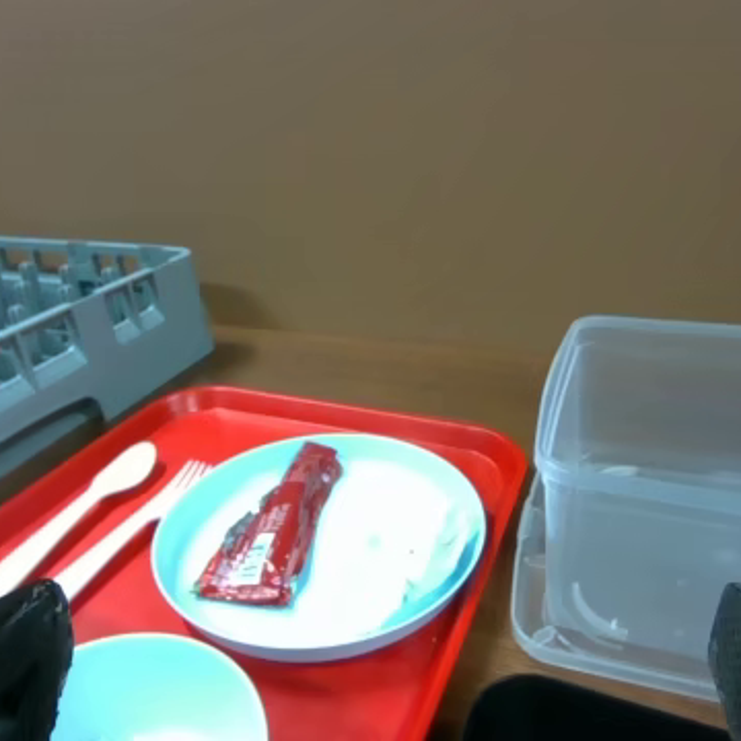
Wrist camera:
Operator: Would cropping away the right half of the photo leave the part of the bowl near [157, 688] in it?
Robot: Yes.
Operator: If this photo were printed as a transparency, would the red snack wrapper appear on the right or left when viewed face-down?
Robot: Right.
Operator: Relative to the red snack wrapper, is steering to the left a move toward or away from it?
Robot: Toward.
